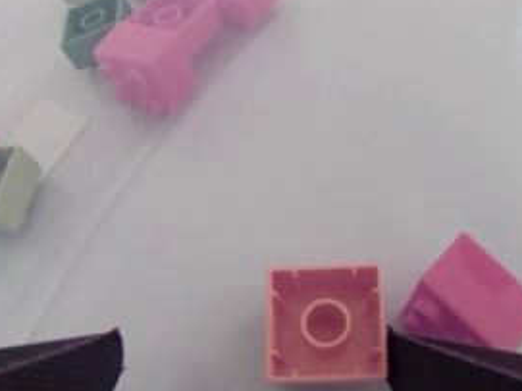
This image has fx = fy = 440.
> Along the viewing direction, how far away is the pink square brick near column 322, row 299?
11.5 cm.
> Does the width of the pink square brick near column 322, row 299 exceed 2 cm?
Yes.
